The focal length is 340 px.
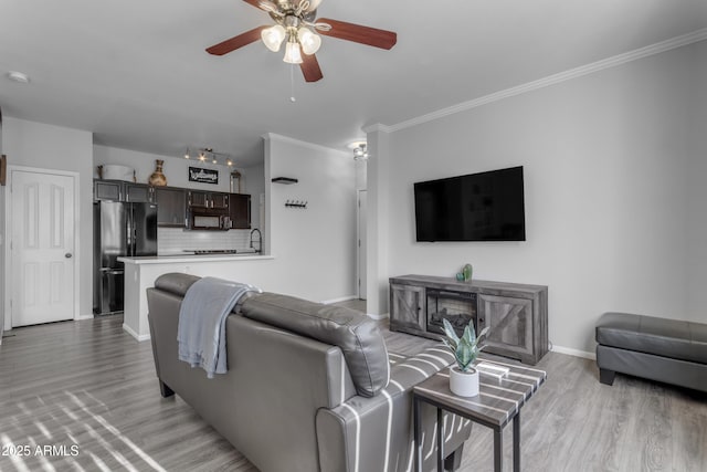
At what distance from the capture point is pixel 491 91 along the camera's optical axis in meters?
3.65

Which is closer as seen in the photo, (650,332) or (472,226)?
(650,332)

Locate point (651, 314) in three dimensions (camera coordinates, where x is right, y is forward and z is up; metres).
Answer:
(2.52, 2.85, -0.66)

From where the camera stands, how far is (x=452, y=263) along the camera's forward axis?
163 inches

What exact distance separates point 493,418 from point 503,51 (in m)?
2.93

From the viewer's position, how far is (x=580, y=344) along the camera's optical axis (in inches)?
126

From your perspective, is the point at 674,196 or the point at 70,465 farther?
the point at 674,196

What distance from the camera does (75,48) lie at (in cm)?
278

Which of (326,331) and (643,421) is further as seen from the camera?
(643,421)

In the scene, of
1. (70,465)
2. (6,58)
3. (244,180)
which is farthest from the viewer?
(244,180)

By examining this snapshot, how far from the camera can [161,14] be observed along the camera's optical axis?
2.38m

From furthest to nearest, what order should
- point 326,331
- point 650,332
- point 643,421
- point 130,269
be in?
1. point 130,269
2. point 650,332
3. point 643,421
4. point 326,331

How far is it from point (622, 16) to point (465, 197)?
6.47 ft

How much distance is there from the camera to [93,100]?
3.82m

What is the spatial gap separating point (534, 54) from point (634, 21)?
0.67m

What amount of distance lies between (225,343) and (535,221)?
3188 millimetres

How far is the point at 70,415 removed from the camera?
7.30ft

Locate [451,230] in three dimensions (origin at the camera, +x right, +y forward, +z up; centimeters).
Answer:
(118, 405, 7)

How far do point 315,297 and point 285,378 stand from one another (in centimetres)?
439

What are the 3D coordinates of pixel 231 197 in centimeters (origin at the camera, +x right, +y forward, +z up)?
(-248, 686, 79)

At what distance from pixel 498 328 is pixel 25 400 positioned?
3.86 metres

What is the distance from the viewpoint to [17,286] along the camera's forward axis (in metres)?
4.36

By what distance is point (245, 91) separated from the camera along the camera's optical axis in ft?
11.9
